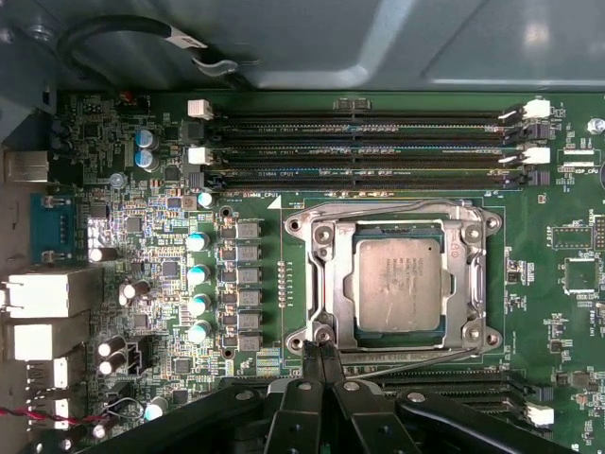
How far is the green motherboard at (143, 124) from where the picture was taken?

17.7 cm

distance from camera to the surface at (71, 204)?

17.5 cm

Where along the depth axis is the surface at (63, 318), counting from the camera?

15.7 cm

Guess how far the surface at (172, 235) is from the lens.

17.8 cm

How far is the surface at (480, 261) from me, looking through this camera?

17.5 cm

